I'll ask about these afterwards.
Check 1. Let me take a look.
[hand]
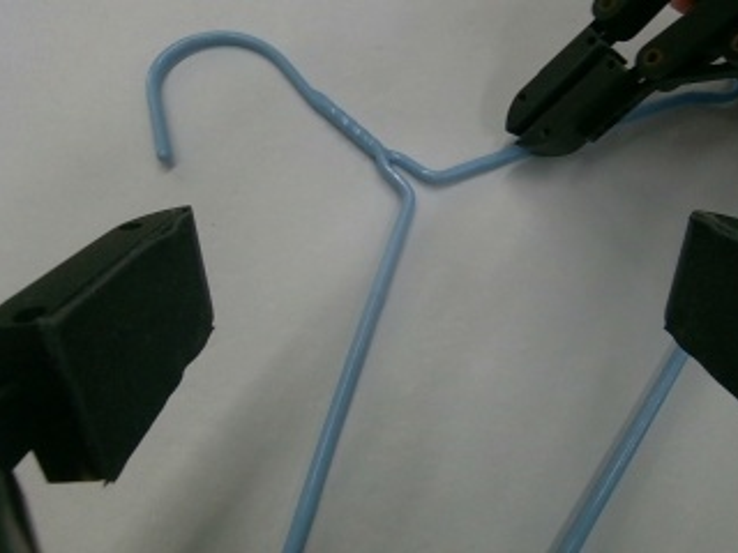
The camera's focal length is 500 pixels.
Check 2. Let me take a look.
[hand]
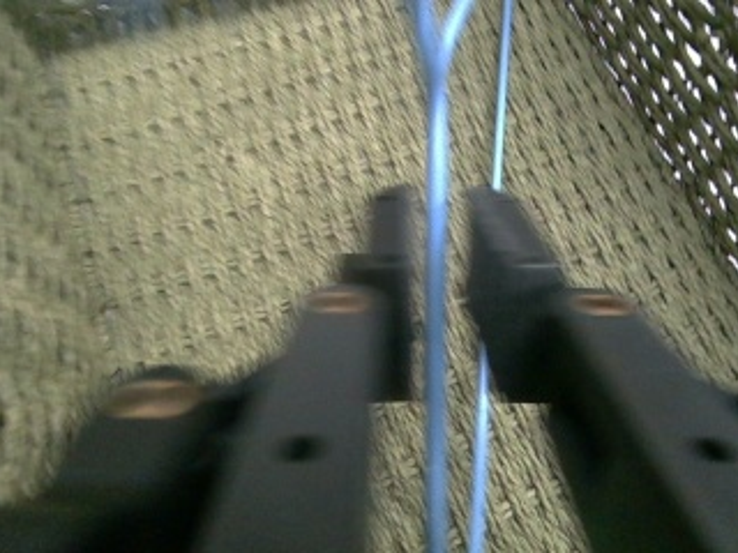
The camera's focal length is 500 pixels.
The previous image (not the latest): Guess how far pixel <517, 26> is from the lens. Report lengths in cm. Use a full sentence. The distance from the camera to pixel <517, 26> is 21cm.
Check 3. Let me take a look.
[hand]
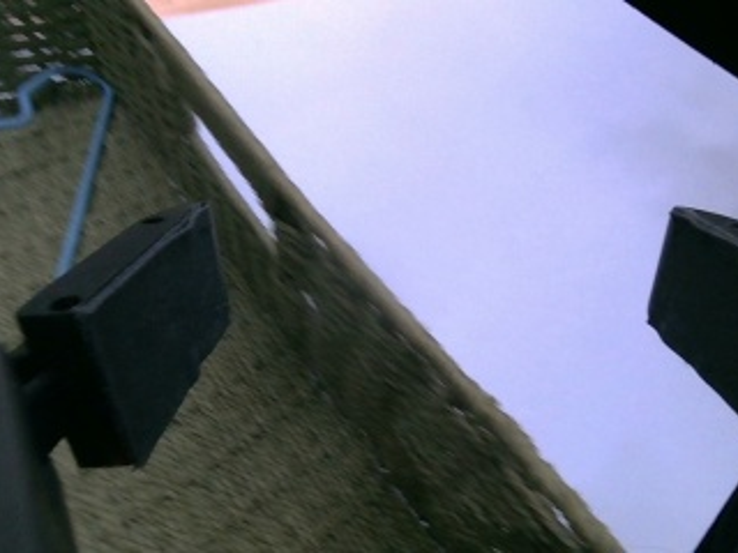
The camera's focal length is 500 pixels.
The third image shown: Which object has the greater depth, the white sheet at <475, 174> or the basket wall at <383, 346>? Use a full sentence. Of the white sheet at <475, 174> and the basket wall at <383, 346>, the more distant from the viewpoint is the white sheet.
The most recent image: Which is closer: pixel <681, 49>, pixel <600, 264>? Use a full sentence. Between pixel <600, 264> and pixel <681, 49>, the nearer to the camera turns out to be pixel <600, 264>.
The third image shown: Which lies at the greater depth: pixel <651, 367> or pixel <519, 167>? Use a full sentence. As for pixel <651, 367> and pixel <519, 167>, the farther away is pixel <519, 167>.
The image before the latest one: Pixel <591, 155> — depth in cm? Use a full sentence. Pixel <591, 155> has a depth from the camera of 22cm.
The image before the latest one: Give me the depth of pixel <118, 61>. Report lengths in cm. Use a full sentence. The distance from the camera to pixel <118, 61> comes out to 23cm.
